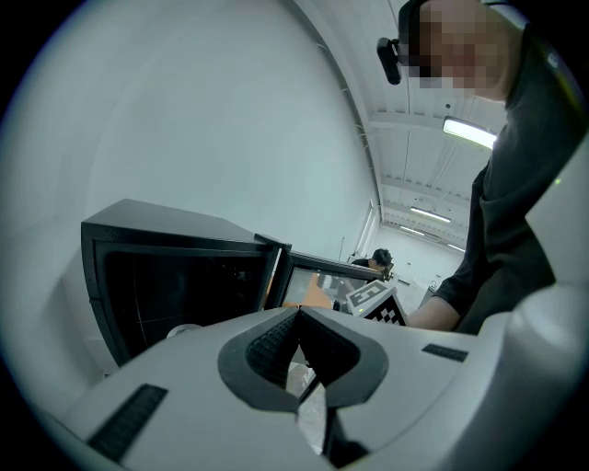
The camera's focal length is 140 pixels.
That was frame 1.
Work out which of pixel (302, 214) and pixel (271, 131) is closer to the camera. pixel (271, 131)
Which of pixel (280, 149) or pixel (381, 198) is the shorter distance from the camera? pixel (280, 149)
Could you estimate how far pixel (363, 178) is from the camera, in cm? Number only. 228.0
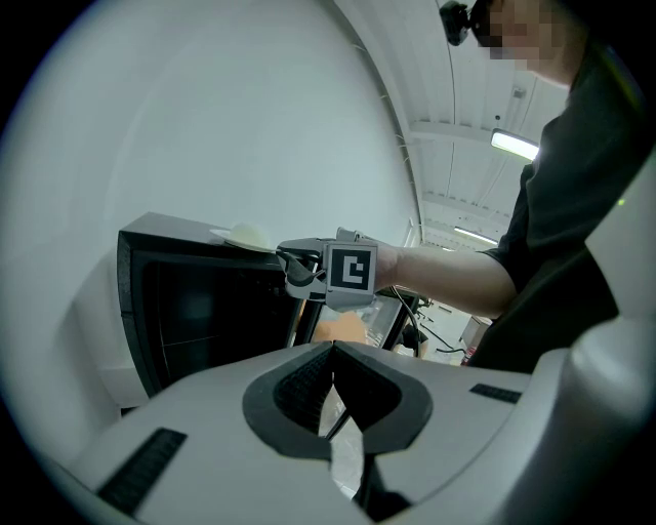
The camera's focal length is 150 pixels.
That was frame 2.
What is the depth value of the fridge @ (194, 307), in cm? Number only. 41.4
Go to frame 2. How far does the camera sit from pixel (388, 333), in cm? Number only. 52.0
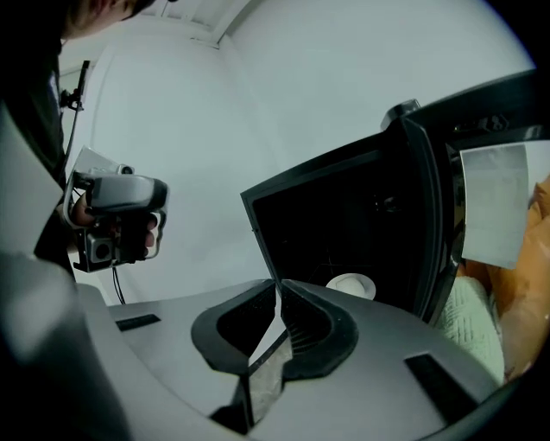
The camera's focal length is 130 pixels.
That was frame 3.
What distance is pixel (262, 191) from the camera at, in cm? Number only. 29.7
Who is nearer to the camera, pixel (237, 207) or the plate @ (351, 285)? plate @ (351, 285)
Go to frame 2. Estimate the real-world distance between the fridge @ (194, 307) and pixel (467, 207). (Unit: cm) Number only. 407.6
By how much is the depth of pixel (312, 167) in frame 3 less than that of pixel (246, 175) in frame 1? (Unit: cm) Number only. 55.4
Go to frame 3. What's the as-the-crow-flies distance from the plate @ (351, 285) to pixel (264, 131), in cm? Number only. 95.5
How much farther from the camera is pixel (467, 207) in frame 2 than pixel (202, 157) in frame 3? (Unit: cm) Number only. 186.5
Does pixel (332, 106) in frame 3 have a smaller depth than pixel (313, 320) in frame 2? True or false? False.
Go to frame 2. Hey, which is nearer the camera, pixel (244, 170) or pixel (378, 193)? pixel (244, 170)
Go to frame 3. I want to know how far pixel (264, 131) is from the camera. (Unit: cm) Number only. 77.7
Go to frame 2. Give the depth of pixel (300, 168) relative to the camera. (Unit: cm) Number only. 84.3
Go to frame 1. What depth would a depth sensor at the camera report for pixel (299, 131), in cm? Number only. 93.0
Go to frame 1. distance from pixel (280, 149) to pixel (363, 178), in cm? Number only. 198.6
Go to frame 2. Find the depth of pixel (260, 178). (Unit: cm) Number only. 68.7
